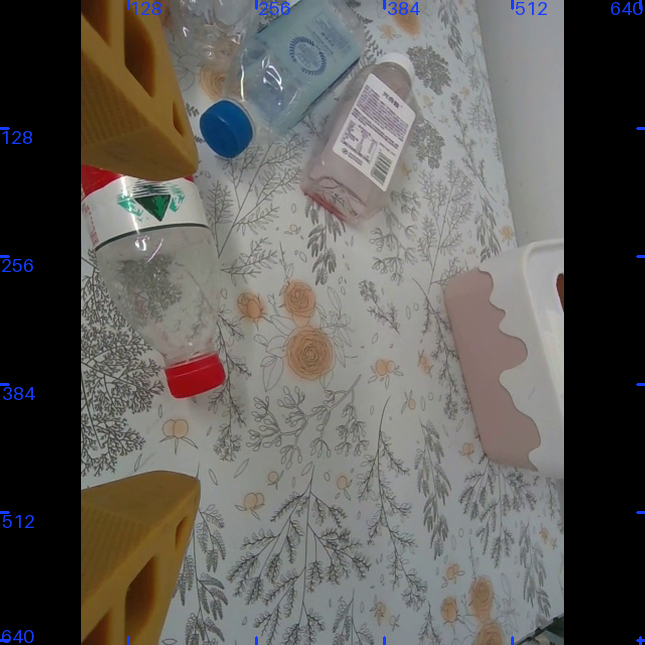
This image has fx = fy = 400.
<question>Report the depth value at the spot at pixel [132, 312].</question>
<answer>238 millimeters</answer>
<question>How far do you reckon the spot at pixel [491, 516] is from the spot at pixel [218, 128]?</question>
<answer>386 millimeters</answer>
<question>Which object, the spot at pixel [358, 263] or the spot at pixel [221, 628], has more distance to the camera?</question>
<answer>the spot at pixel [358, 263]</answer>
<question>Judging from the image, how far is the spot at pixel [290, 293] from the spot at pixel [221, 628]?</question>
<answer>216 millimeters</answer>
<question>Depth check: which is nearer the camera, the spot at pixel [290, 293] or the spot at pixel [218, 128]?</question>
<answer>the spot at pixel [218, 128]</answer>
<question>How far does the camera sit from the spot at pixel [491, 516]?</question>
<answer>356 millimeters</answer>
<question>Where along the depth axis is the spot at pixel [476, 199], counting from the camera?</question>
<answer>426 millimeters</answer>
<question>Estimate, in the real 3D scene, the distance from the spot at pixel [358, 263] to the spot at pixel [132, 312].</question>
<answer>179 millimeters</answer>
